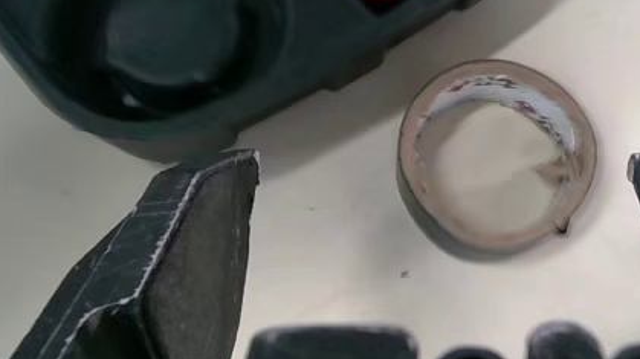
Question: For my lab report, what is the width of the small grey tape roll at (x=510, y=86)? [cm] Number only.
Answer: 5.0

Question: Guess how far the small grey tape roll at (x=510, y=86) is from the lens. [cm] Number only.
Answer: 15.5

